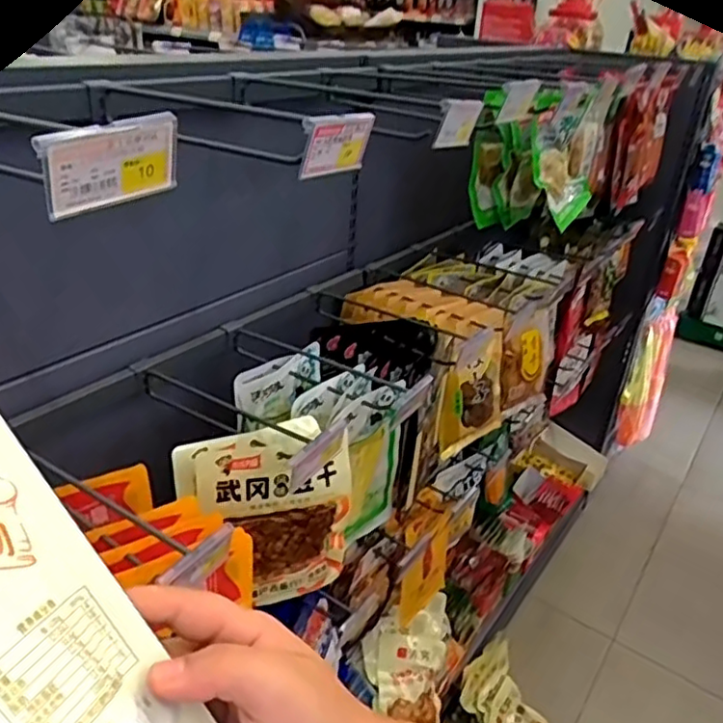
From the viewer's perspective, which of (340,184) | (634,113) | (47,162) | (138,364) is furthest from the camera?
(634,113)

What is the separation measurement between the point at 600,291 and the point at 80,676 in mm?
1392

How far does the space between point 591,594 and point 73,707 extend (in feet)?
5.774

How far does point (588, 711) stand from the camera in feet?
5.313

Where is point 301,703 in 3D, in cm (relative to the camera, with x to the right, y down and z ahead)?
(-2.5, 14.1, 26.7)

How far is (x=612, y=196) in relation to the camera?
1.326 meters

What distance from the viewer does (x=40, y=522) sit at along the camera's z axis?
27.0 centimetres

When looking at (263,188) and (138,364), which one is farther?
(263,188)

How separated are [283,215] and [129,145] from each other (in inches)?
21.54

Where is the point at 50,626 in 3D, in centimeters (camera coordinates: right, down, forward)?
(-11.7, 9.9, 24.4)

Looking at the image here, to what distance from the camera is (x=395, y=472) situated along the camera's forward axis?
921 millimetres

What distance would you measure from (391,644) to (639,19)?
146.6cm

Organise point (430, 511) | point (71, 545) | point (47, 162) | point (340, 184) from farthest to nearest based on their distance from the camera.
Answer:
1. point (430, 511)
2. point (340, 184)
3. point (47, 162)
4. point (71, 545)

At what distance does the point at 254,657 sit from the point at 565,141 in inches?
35.63

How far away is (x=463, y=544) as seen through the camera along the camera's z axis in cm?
153.9

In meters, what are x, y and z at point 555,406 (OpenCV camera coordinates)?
(0.524, 0.121, 1.751)

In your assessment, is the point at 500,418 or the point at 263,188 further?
the point at 500,418

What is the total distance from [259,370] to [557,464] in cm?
125.4

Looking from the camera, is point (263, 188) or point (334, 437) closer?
point (334, 437)

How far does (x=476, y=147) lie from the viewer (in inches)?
39.18

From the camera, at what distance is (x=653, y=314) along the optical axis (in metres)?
1.798

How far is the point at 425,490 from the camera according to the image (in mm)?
1101

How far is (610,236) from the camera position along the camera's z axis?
1404 mm
